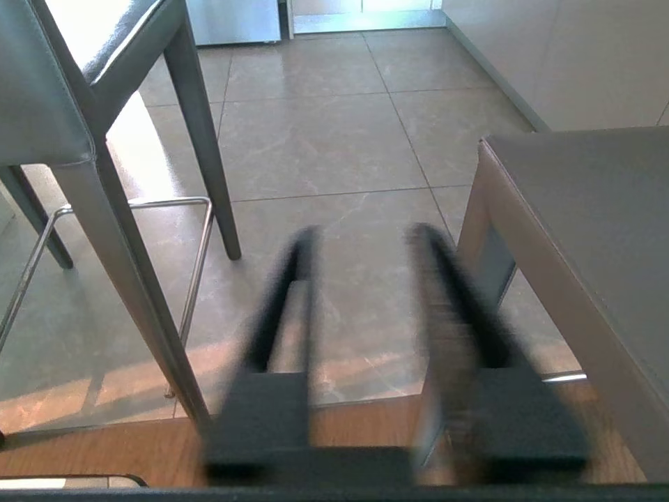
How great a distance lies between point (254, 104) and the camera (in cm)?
157.5

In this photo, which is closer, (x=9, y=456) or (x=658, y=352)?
(x=658, y=352)

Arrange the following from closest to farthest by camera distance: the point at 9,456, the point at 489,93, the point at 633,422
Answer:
the point at 633,422 → the point at 9,456 → the point at 489,93

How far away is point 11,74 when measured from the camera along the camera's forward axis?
12.40 inches

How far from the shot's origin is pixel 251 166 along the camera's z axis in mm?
1297

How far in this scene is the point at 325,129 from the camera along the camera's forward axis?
1438 mm

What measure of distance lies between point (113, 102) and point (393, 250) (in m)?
0.726

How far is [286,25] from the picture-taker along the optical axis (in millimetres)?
1993

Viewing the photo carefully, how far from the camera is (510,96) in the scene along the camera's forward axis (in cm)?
150.0

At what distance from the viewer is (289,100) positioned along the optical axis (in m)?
1.587

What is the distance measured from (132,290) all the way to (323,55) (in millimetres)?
1629

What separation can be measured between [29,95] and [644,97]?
1036 millimetres

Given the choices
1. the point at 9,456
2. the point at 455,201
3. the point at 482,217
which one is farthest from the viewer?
the point at 455,201

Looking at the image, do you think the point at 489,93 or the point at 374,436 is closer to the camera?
the point at 374,436

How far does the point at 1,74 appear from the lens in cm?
31.4

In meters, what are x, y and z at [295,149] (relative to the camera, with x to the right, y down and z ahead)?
(-0.117, -0.306, 1.354)

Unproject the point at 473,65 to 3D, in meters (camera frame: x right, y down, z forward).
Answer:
(0.546, -0.728, 1.760)

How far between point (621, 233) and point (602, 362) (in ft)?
0.261

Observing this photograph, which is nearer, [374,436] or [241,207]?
[374,436]

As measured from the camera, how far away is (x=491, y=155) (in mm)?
316

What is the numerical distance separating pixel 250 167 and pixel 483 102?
2.797ft

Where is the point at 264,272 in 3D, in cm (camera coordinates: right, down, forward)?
(-15.8, 4.8, 100.9)

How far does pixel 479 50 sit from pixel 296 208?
1050 mm
